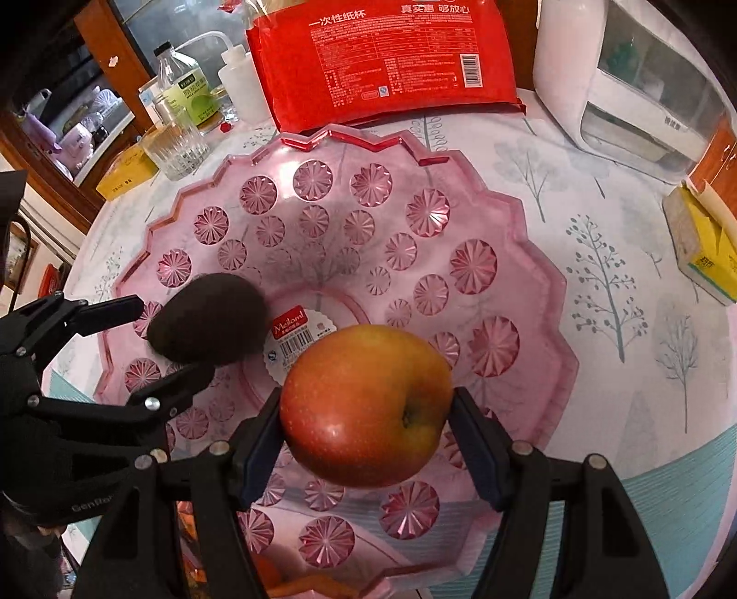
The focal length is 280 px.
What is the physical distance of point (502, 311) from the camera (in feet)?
0.397

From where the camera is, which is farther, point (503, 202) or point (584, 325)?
point (584, 325)

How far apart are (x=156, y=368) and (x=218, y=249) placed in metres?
0.099

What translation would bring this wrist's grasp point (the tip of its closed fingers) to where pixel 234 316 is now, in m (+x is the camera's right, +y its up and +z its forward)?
(-0.070, 0.037, 0.003)

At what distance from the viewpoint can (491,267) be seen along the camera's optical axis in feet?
0.421

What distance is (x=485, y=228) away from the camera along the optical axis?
0.130 metres

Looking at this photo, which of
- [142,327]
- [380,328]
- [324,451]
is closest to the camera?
[324,451]

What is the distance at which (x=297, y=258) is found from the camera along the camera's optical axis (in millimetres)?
195

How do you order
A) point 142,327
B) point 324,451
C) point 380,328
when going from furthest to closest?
point 142,327 > point 380,328 > point 324,451

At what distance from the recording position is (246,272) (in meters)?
0.194

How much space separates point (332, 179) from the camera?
0.175 m

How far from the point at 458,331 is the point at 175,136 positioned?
39.4cm

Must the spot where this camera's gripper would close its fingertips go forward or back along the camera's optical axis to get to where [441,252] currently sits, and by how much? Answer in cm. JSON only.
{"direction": "forward", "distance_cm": 2.3}

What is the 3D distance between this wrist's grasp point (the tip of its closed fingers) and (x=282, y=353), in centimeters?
7.6

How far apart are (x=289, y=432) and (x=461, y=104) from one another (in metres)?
0.337

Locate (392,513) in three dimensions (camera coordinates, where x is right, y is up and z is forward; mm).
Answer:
(10, -87, 103)

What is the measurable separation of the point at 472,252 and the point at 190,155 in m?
0.377

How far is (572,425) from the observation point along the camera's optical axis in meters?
0.136

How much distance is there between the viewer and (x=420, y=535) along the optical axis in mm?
88

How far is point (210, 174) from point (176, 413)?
306mm

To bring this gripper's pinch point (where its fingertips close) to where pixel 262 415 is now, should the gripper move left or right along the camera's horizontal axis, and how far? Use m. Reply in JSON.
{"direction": "left", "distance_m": 0.038}

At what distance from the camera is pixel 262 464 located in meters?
0.074

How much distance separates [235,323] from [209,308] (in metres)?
0.016

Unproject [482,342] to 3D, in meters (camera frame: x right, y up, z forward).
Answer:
(0.054, -0.012, 0.126)

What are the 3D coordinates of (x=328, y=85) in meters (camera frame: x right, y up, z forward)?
(-0.040, 0.226, 0.204)

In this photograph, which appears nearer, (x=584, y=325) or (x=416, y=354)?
(x=416, y=354)
